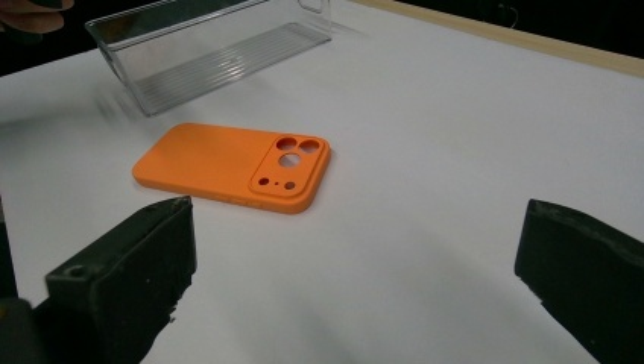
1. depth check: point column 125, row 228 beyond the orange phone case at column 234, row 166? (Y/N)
N
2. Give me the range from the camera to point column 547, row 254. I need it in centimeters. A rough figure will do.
8 cm
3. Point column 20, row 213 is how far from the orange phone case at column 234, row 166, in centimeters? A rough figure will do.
18 cm
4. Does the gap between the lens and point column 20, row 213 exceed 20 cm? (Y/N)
Y
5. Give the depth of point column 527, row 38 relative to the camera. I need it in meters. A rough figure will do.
0.44 m
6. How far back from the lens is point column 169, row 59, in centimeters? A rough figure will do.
34 cm
